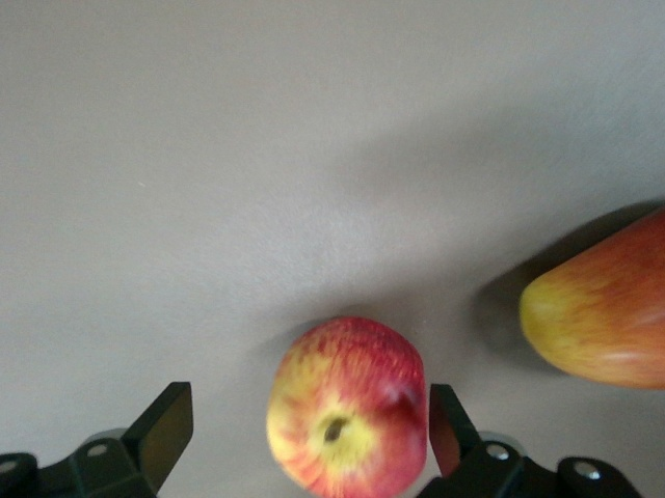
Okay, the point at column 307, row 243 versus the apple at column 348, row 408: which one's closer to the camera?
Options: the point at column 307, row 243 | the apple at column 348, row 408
the apple at column 348, row 408

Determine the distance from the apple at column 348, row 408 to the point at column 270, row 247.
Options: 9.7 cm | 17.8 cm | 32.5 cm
9.7 cm

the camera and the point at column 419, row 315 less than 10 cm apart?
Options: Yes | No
No

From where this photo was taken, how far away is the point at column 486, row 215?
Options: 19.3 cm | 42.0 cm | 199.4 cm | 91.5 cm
19.3 cm

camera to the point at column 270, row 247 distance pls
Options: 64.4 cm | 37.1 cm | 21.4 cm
21.4 cm

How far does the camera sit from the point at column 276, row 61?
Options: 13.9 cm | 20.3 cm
20.3 cm

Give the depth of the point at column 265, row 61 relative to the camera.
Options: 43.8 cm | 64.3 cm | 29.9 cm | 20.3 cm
20.3 cm

